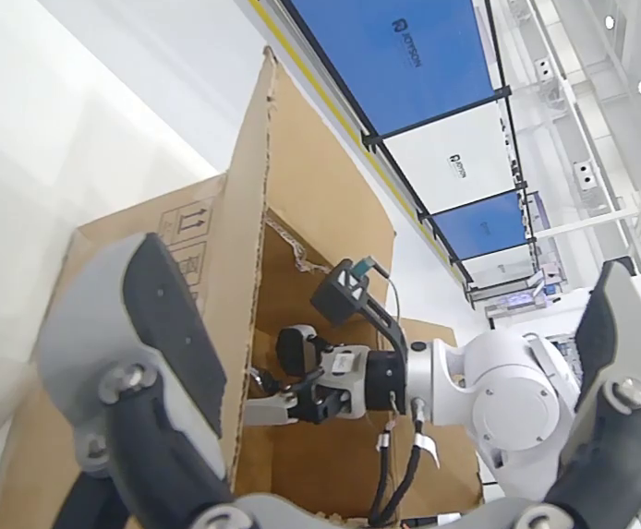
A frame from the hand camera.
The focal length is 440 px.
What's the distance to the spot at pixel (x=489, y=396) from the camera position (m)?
About 0.355 m.
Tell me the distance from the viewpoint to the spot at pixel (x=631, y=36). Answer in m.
About 5.506 m.
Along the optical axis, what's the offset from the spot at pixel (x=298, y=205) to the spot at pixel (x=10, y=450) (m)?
About -0.087 m.
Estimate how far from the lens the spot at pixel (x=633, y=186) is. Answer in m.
About 5.888 m.
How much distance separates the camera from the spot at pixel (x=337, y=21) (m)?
About 2.490 m.
